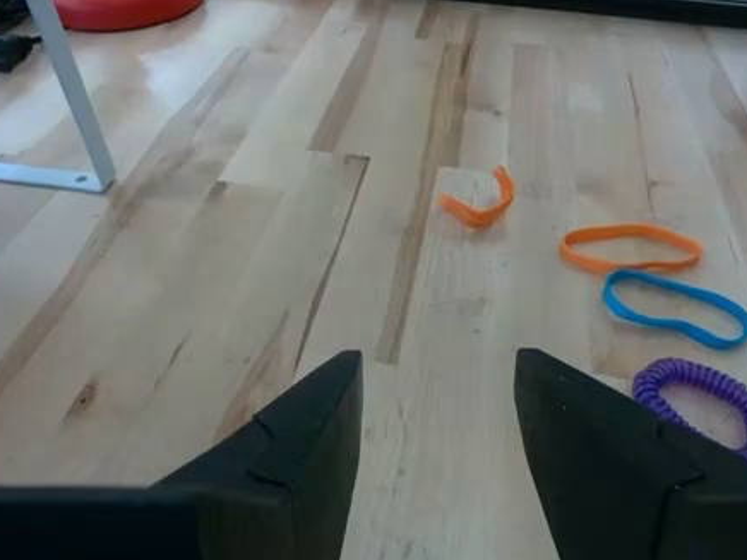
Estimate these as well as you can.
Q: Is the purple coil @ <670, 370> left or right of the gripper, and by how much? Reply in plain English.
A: Measured sideways from the fingers, the position of the purple coil @ <670, 370> is 0.11 m to the right.
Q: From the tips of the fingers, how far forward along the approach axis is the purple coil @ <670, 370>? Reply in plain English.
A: Along the tool axis, the purple coil @ <670, 370> sits beyond the tool tip by 0.12 m.
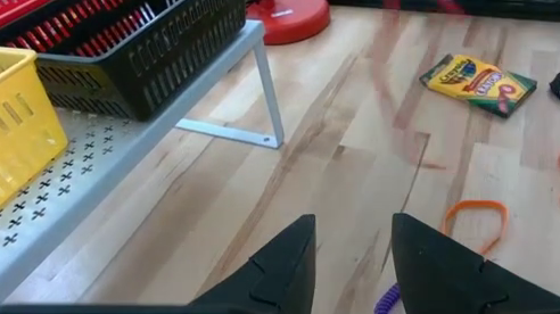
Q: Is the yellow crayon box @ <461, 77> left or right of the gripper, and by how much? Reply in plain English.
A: Measured sideways from the fingers, the position of the yellow crayon box @ <461, 77> is 0.15 m to the right.
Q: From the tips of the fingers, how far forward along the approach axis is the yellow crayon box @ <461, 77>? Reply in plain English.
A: Along the tool axis, the yellow crayon box @ <461, 77> sits beyond the tool tip by 0.35 m.
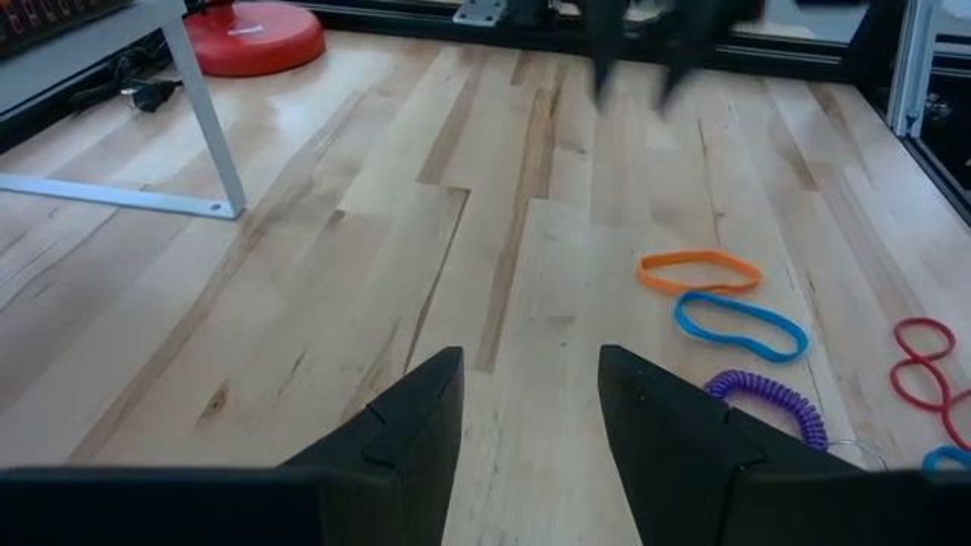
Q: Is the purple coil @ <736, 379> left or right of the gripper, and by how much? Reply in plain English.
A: Measured sideways from the fingers, the position of the purple coil @ <736, 379> is 0.12 m to the right.
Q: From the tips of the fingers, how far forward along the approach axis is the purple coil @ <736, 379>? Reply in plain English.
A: Along the tool axis, the purple coil @ <736, 379> sits beyond the tool tip by 0.12 m.
